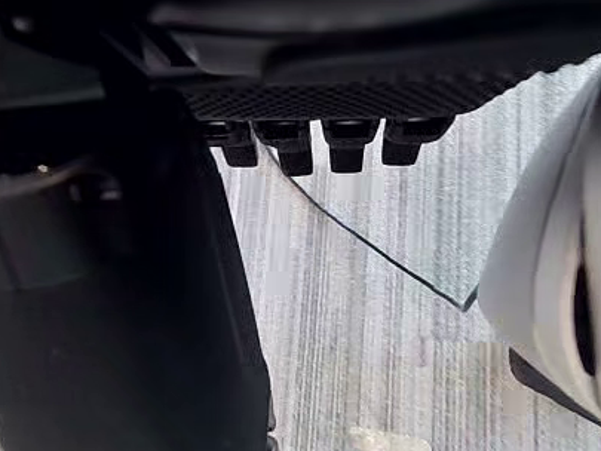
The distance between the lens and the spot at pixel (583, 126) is 110 mm.
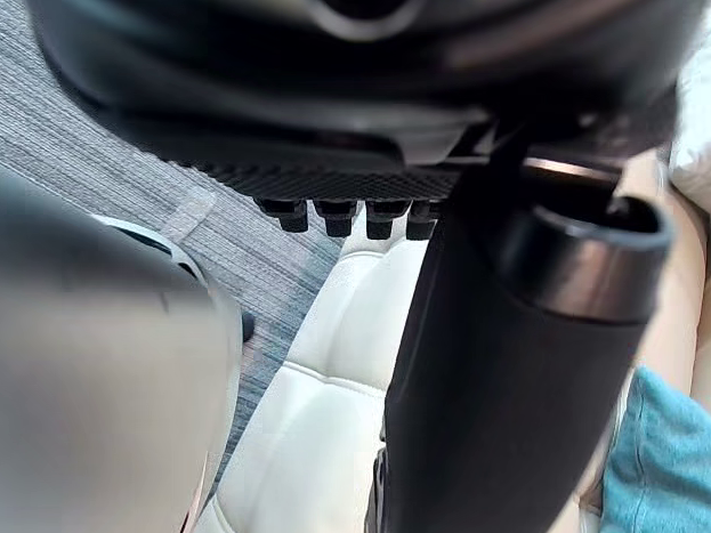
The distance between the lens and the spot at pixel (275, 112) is 46 mm.
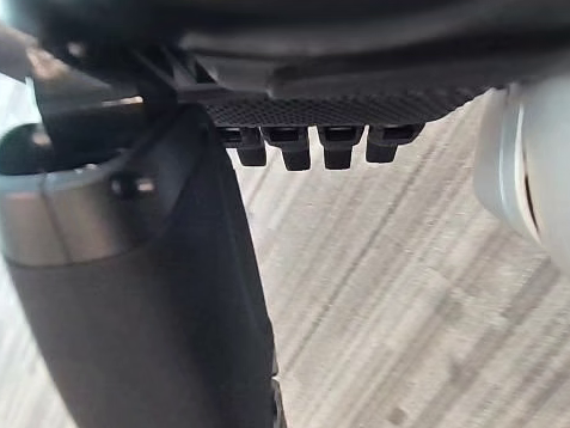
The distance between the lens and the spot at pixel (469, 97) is 75 mm.
